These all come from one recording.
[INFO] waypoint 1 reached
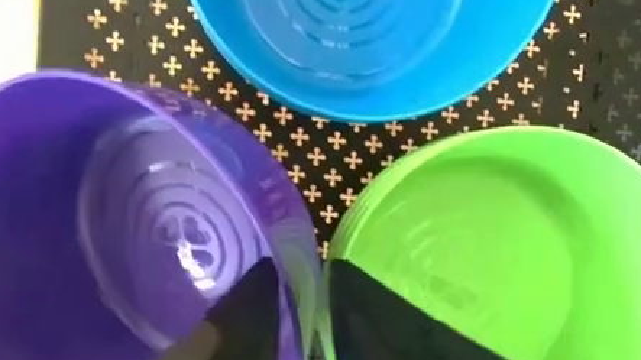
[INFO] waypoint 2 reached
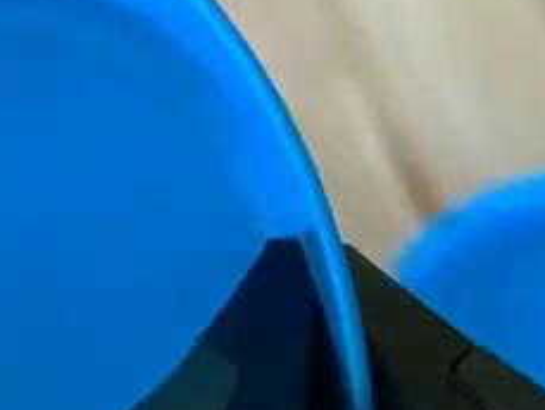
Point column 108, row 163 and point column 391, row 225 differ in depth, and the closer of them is point column 108, row 163.
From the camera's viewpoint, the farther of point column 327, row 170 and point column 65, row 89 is point column 327, row 170.
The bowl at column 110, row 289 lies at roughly 13.9 cm from the camera.
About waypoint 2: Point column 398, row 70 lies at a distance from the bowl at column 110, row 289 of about 27.4 cm.
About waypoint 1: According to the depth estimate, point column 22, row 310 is 13.0 cm from the camera.
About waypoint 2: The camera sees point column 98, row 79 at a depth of 13.2 cm.
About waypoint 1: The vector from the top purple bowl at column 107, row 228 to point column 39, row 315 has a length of 3.3 cm.
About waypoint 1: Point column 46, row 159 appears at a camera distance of 13.0 cm.
